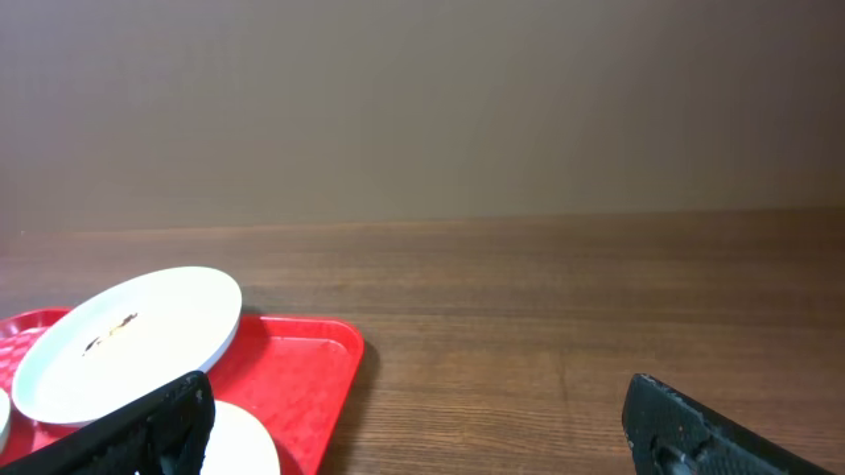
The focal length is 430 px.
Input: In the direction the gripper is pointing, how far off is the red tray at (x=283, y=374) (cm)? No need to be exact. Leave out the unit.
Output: 20
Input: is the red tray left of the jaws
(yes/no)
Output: Yes
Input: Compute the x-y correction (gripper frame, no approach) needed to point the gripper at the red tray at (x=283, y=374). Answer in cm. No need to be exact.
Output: 11 to the left, 18 down
